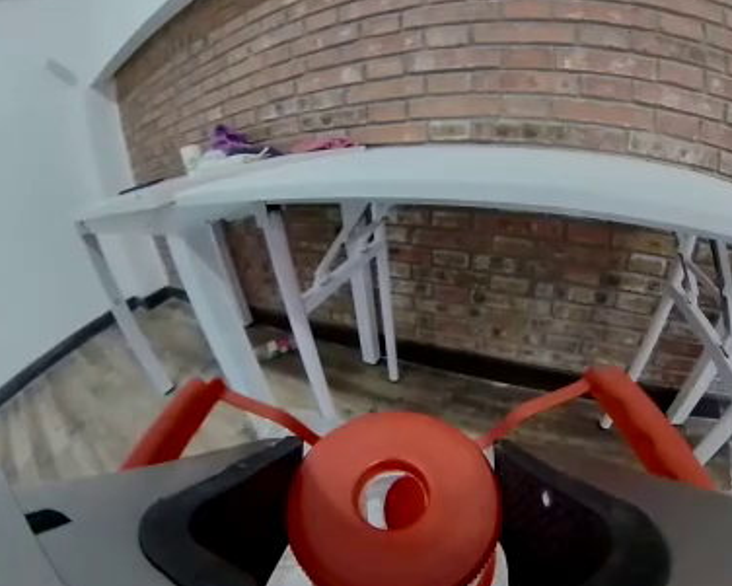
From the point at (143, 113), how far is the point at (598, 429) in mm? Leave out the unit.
2372
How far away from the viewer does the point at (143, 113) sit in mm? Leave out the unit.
1219
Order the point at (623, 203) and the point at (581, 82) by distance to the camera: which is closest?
point at (623, 203)
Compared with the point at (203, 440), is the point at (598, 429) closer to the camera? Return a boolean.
true
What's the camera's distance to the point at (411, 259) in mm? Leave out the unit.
889
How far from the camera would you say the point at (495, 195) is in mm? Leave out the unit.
167
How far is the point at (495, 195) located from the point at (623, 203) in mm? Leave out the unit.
80
